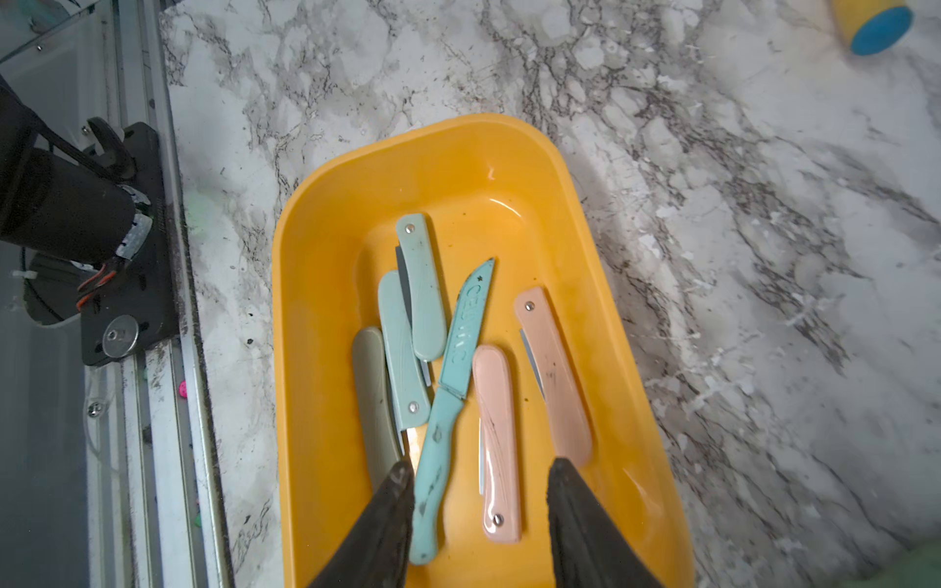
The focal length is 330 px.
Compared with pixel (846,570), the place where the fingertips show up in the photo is higher.
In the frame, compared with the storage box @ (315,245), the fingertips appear lower.
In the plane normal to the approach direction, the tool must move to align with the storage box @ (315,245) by 10 cm left and 2 cm up.
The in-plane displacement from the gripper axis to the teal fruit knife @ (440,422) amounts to 2 cm left and 7 cm down.
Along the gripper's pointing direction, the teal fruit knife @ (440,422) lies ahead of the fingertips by 8 cm.
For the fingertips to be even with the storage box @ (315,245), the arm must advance 13 cm.
